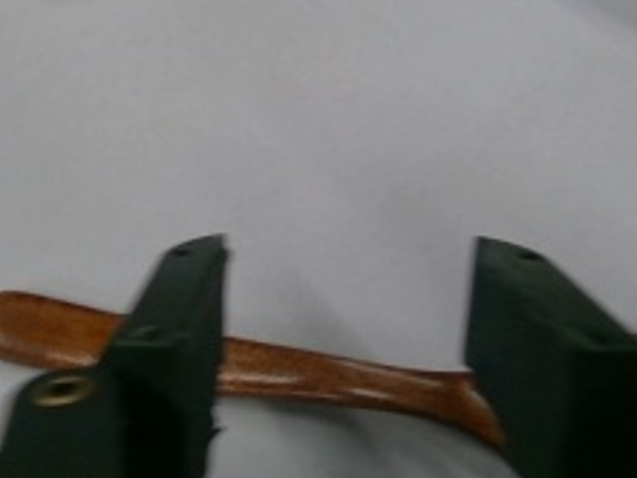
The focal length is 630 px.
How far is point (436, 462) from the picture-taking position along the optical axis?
12.4cm

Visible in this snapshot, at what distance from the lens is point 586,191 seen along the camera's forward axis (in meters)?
0.15

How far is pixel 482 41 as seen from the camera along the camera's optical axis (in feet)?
0.60

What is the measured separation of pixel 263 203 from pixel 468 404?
0.07m

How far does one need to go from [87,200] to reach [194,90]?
0.05 meters

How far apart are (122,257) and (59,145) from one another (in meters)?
0.05

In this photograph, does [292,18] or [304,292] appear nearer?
[304,292]

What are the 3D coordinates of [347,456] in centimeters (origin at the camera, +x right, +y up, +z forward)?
(0.6, -4.3, 12.5)

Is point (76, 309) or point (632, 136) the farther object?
point (632, 136)

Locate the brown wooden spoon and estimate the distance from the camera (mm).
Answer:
(324,372), 125 mm

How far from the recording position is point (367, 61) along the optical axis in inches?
7.20

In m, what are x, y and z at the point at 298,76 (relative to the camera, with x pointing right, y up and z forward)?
(-0.006, 0.047, 0.182)

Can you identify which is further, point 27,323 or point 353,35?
point 353,35

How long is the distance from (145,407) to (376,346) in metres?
0.07

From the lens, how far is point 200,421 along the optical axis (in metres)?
0.08

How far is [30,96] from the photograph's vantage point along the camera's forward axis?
0.612ft

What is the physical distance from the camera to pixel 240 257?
15.1 centimetres

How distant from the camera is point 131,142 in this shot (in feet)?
0.57
